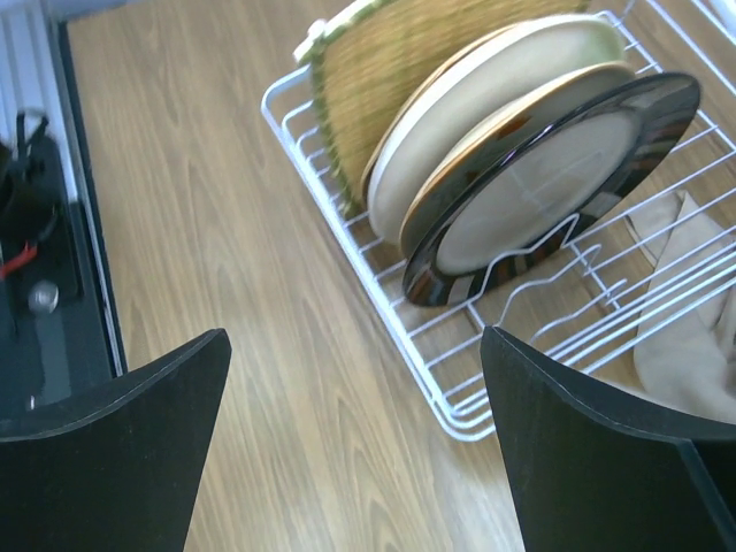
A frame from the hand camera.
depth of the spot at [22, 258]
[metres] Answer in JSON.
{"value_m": 0.450}
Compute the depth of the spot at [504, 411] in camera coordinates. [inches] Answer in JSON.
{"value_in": 4.9}
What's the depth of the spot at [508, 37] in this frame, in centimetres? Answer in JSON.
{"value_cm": 24.4}
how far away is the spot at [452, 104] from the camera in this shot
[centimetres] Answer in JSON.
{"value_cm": 25.5}
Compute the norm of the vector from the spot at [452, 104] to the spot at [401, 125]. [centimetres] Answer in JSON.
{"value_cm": 3.1}
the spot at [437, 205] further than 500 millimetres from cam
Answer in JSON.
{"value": false}
